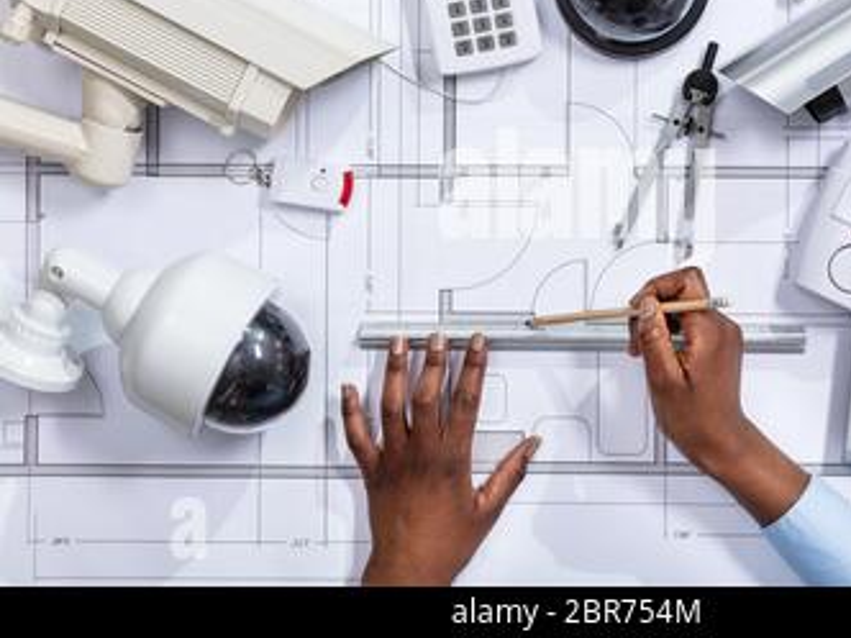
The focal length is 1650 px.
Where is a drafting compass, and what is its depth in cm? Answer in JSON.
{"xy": [698, 142], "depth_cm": 115.0}
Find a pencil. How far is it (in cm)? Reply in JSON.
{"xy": [619, 313], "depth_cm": 112.1}
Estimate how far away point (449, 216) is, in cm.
115.6
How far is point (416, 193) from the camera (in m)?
1.155
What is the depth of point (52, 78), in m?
1.150
